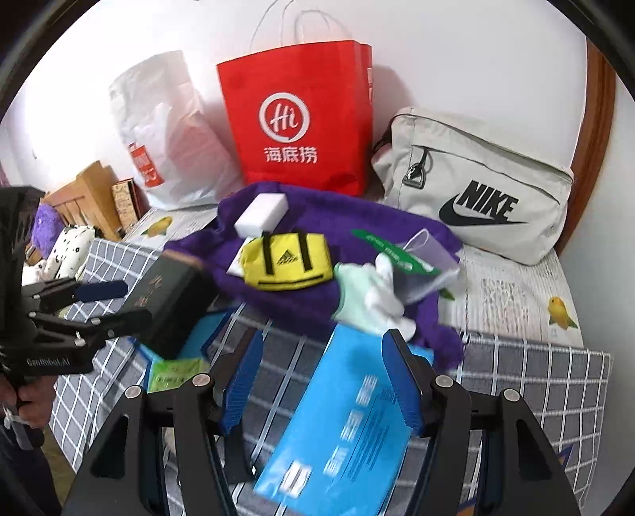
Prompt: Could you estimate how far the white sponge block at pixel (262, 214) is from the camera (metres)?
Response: 0.344 metres

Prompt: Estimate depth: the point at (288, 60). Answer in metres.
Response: 0.245 metres

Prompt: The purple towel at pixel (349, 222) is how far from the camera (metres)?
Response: 0.367 metres

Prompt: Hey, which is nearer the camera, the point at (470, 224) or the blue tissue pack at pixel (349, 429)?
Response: the blue tissue pack at pixel (349, 429)

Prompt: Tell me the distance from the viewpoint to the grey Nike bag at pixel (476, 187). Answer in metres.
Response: 0.274 metres

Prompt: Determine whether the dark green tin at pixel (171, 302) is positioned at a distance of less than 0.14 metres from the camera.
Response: nope

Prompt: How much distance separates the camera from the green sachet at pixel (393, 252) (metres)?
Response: 0.274 metres

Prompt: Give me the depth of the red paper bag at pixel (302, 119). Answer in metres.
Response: 0.312 metres

